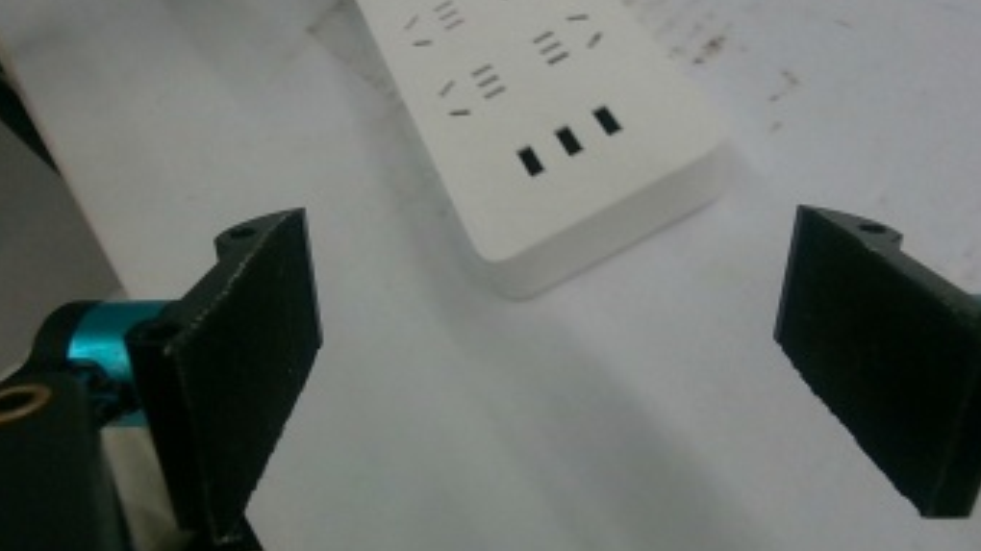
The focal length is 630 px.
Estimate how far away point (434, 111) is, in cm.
22.0
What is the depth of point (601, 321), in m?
0.204
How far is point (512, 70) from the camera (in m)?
0.217
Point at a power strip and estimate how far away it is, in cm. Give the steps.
Position in the image: (569, 128)
Endpoints: (416, 121), (630, 19)
Span in pixels = √((630 - 416)² + (121 - 19)²) = 237 px
Physical span ≈ 8.1 cm
Depth = focal length · physical span / span in pixels = 630 · 8.1 / 237 = 21.5 cm
